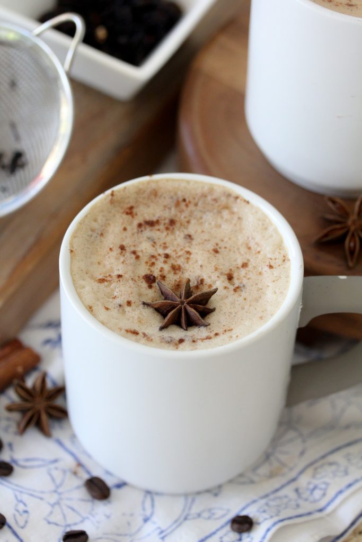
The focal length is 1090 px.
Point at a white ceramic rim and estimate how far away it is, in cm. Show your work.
Position in the image: (198, 353)
Endpoints: (63, 288), (302, 262)
Size in pixels = √((302 − 63)² + (288 − 262)²) = 240 px
True size ≈ 8.1 cm
Distance = focal length × true size ÷ size in pixels = 1090 × 8.1 ÷ 240 = 36.8 cm
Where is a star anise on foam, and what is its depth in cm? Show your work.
Position in the image: (182, 306)
Endpoints: (143, 304), (214, 307)
Size in pixels = √((214 − 143)² + (307 − 304)²) = 71 px
True size ≈ 2.4 cm
Distance = focal length × true size ÷ size in pixels = 1090 × 2.4 ÷ 71 = 36.8 cm
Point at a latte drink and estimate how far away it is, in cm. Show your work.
Position in the image: (176, 256)
Endpoints: (70, 249), (290, 273)
Size in pixels = √((290 − 70)² + (273 − 249)²) = 221 px
True size ≈ 7.7 cm
Distance = focal length × true size ÷ size in pixels = 1090 × 7.7 ÷ 221 = 38.0 cm
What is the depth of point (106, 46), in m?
0.510
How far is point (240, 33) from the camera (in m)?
0.503
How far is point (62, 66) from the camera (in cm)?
47.0
